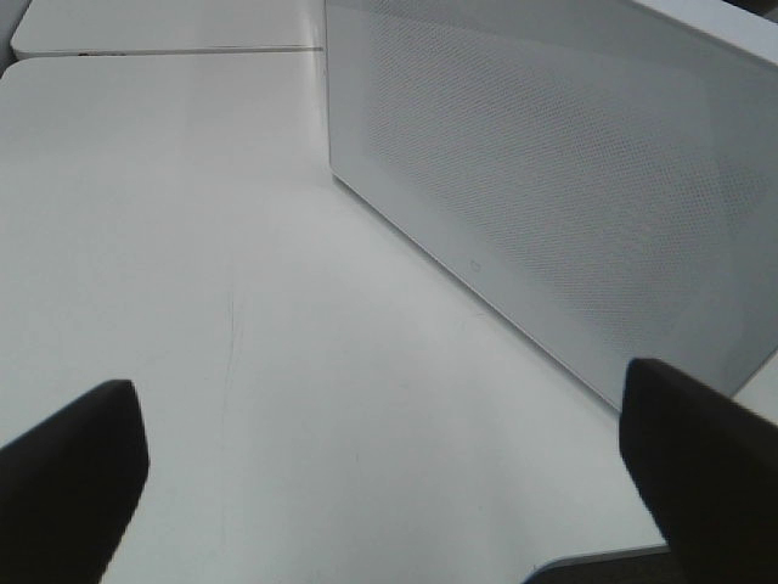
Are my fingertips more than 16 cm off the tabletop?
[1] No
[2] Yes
[2]
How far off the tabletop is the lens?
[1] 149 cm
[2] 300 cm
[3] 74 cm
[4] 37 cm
[4]
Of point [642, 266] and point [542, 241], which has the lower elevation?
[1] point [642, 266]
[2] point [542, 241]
[2]
